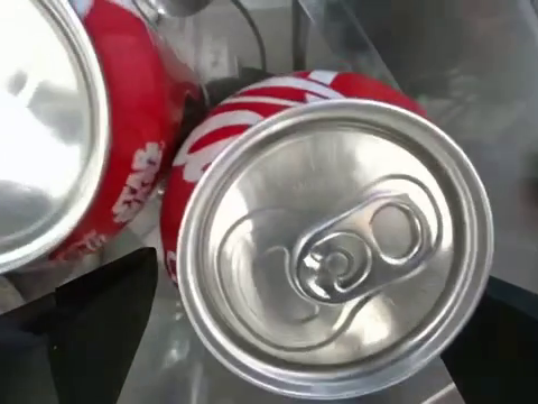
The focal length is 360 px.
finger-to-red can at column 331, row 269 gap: 5 centimetres
